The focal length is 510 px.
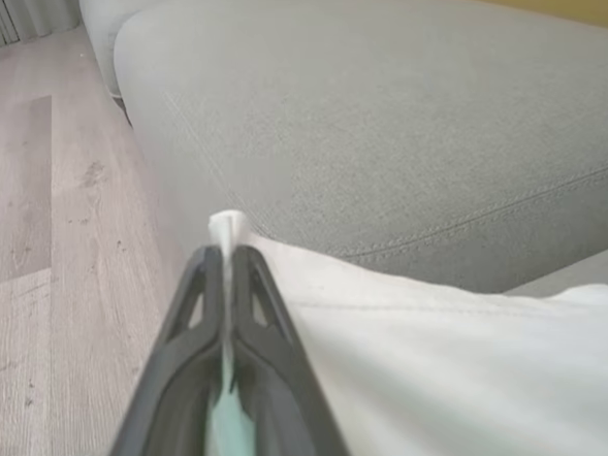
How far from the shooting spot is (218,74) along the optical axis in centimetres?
67.3

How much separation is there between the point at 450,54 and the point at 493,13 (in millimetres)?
213

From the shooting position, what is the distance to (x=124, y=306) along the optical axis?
0.848 meters

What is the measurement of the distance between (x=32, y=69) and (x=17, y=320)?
1825 mm

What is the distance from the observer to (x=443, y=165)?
1.425 feet

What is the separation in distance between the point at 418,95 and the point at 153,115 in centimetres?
40.7

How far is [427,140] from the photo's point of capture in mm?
458

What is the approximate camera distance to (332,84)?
56.6 cm

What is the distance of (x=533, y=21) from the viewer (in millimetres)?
708

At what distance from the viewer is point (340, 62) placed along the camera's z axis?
61.2 cm

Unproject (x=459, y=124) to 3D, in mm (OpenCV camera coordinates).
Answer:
(137, -93, 474)

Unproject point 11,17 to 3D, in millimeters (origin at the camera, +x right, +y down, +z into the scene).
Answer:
(-1732, -1268, 2747)

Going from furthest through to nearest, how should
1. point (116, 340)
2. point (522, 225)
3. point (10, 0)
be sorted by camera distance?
1. point (10, 0)
2. point (116, 340)
3. point (522, 225)

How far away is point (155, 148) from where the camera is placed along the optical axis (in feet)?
2.396

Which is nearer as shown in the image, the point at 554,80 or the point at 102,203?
the point at 554,80

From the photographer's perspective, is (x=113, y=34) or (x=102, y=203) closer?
(x=102, y=203)

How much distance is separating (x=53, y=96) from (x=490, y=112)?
1816 mm

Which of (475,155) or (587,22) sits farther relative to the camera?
(587,22)

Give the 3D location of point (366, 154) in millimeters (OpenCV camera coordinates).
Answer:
(53, -64, 452)

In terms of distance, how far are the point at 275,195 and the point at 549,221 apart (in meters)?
0.216

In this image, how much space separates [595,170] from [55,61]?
2462mm

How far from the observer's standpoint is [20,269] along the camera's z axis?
0.954m

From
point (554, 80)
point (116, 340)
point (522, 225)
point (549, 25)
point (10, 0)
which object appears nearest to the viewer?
point (522, 225)
